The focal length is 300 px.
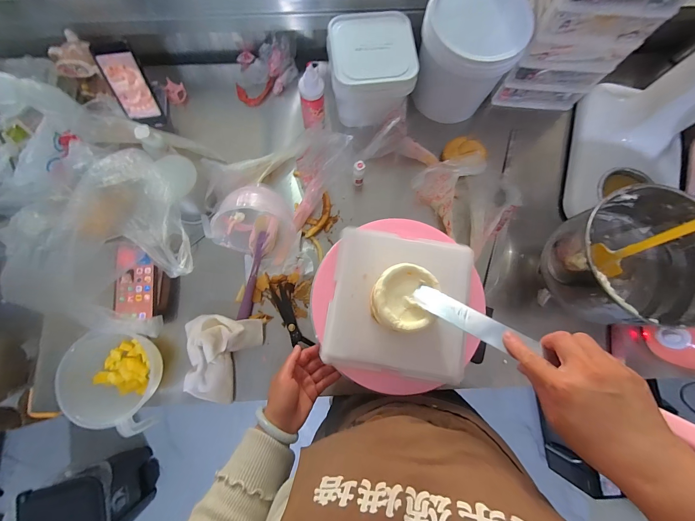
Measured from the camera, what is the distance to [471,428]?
427 mm

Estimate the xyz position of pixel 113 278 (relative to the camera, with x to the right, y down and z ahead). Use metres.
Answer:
(-0.449, 0.034, 0.578)

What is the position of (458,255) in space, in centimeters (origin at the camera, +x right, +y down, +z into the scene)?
(18.2, -0.8, 49.4)

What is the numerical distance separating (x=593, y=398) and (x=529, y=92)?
72.0 cm

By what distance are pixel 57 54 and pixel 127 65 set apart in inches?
6.28

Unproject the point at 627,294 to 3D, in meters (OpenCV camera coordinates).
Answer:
(0.553, 0.067, 0.595)

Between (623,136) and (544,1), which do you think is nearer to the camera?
(544,1)

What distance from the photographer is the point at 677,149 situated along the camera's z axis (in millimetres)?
660

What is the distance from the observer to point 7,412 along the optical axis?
1149 millimetres

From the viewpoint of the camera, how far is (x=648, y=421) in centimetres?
24.5

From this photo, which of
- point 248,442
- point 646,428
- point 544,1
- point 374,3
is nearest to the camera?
point 646,428

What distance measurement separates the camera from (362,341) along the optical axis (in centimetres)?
48.8

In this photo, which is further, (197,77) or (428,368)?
(197,77)

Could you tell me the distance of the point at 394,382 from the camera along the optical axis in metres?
0.48

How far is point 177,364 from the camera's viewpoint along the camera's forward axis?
638 millimetres

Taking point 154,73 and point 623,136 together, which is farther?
point 154,73

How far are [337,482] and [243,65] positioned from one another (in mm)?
875

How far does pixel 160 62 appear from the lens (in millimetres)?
743

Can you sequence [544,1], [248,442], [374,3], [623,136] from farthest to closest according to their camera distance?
[374,3] > [623,136] > [544,1] > [248,442]

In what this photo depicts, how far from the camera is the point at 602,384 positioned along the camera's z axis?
0.26 metres

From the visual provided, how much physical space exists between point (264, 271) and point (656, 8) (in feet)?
2.75

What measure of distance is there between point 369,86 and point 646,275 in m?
0.65

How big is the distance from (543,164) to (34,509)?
202.6 centimetres
